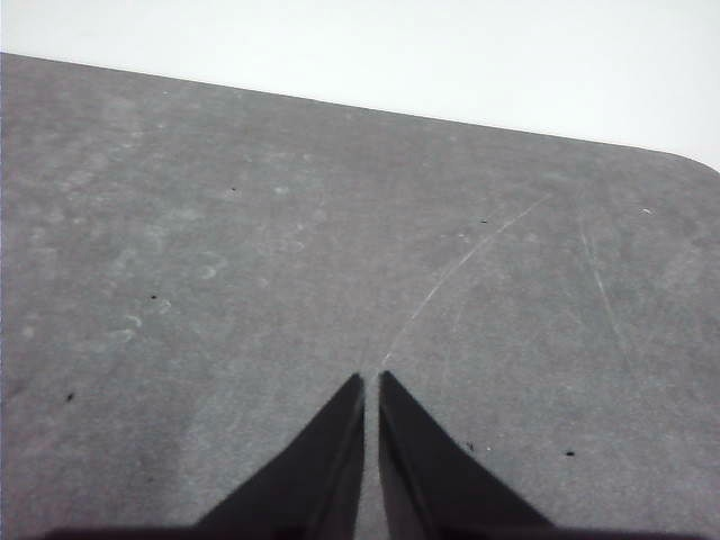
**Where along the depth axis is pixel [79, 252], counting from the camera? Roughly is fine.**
around 13 inches

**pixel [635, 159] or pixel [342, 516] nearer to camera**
pixel [342, 516]

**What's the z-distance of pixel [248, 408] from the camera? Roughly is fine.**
around 10 inches

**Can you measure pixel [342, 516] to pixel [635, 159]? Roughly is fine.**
around 29 inches

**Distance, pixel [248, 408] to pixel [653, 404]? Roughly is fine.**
around 9 inches

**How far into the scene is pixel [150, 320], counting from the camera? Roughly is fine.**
around 12 inches

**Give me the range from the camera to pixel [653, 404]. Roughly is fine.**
around 12 inches

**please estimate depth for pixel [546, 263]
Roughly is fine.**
around 17 inches

